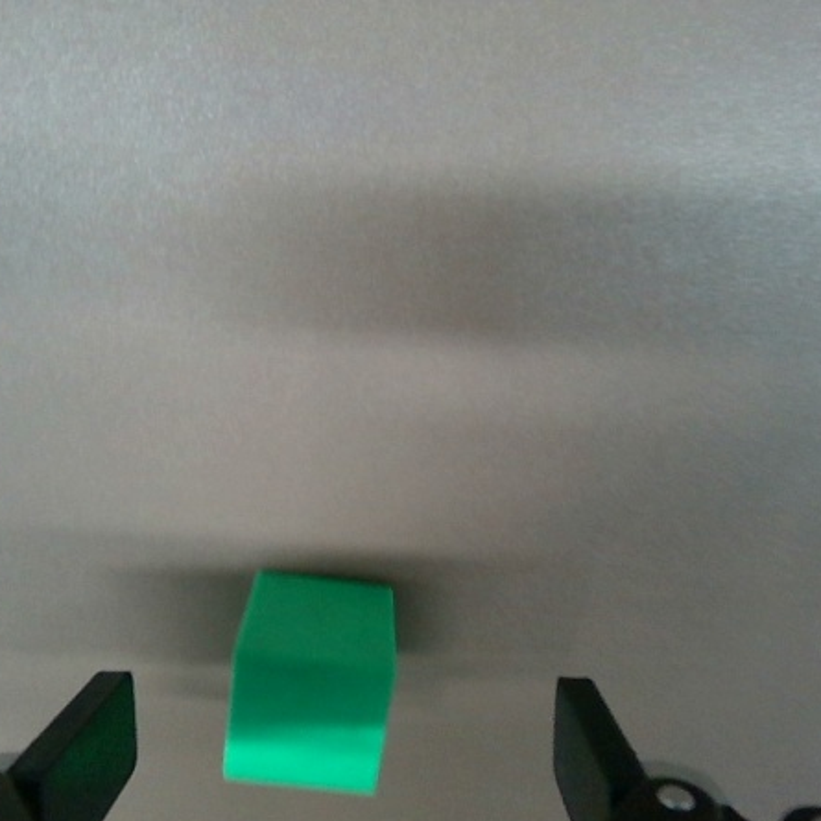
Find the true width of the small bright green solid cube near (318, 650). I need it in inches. I'd put it at 1.3 in.
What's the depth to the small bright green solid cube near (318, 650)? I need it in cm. That's 15.6 cm.
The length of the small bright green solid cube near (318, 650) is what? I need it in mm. It's 48 mm long.
